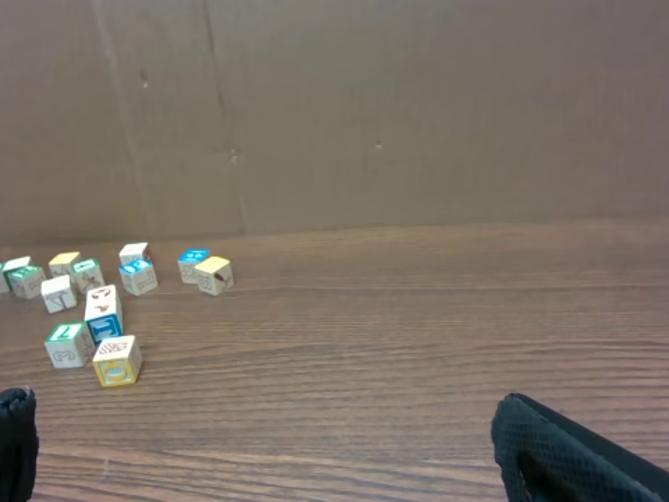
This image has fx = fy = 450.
Operator: Tell me whether the jaws would still fall short of the lettered block @ [103, 315] once pushed 59cm along their axis.
Robot: no
Operator: The lettered block @ [103, 315] left of the gripper?
Robot: yes
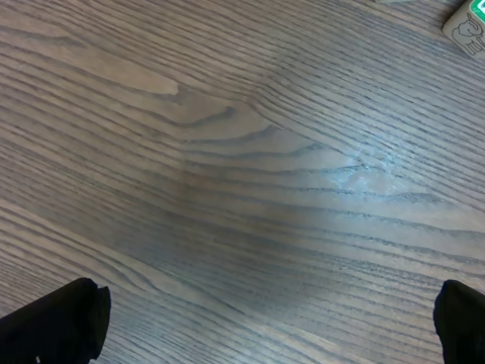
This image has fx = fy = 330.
Operator: Tell me whether the jaws would still fall short of the tan block @ [466, 30] once pushed 10cm along their axis.
Robot: yes
Operator: The tan block @ [466, 30] left of the gripper?
Robot: no
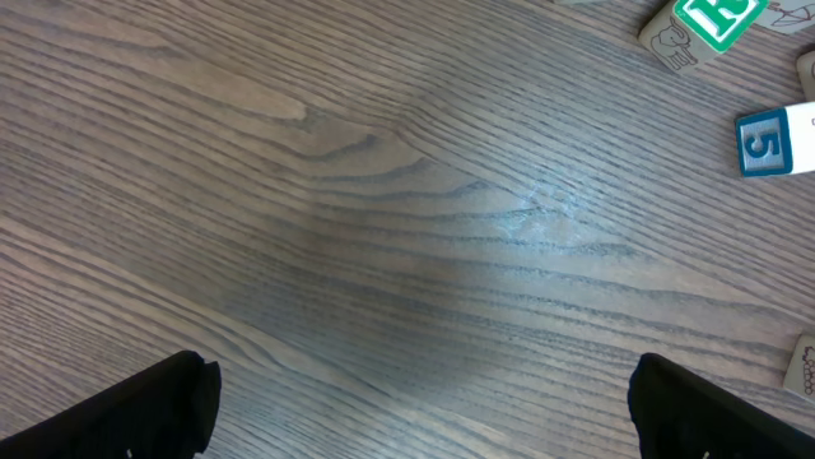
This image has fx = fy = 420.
Operator: Tell me whether the jaws would still fall short of the block @ [777, 131] once pushed 6cm along their axis.
Robot: yes
Operator: The block @ [777, 131] left of the gripper?
Robot: no
